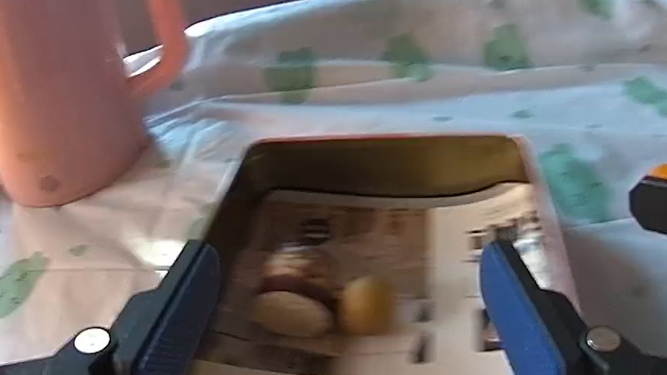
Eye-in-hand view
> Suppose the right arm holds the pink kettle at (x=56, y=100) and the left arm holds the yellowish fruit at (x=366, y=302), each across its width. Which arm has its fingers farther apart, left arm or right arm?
right arm
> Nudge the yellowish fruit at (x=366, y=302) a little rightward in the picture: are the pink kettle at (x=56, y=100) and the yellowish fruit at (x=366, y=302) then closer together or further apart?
further apart
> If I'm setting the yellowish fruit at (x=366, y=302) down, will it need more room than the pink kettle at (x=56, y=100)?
no
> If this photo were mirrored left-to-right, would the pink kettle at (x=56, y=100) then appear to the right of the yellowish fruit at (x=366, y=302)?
yes
